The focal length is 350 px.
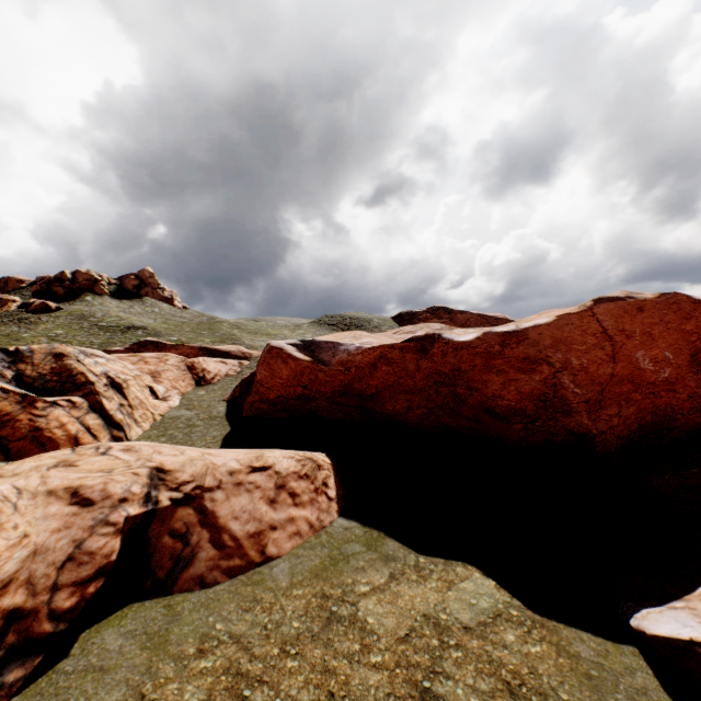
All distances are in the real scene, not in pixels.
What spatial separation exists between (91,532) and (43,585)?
145 centimetres

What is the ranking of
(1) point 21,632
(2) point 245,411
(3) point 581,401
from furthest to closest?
1. (2) point 245,411
2. (3) point 581,401
3. (1) point 21,632

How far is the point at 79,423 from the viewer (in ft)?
62.4

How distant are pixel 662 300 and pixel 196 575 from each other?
24.4 meters

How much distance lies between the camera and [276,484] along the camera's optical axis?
47.1 ft

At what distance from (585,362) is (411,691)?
16079 millimetres

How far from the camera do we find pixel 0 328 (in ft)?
153

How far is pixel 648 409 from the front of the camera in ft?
61.5

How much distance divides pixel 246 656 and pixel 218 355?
3381 cm

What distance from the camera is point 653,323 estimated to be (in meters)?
18.0

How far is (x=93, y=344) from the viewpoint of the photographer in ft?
145

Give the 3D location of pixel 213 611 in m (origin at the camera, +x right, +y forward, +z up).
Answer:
(-4.03, 10.28, -7.66)

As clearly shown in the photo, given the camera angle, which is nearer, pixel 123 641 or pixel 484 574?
pixel 123 641

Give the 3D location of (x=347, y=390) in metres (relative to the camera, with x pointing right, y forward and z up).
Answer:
(-0.18, 22.72, -2.59)

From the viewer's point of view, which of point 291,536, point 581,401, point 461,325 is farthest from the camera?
point 461,325

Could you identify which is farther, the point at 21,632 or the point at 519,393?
the point at 519,393

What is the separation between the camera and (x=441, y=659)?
907 cm

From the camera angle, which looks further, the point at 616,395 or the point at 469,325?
the point at 469,325

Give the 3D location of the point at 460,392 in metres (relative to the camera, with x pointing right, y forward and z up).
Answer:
(6.46, 20.58, -2.48)

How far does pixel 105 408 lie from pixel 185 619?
1503 centimetres

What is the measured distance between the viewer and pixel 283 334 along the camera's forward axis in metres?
59.9

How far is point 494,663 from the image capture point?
900 cm

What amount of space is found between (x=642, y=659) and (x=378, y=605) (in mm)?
6915
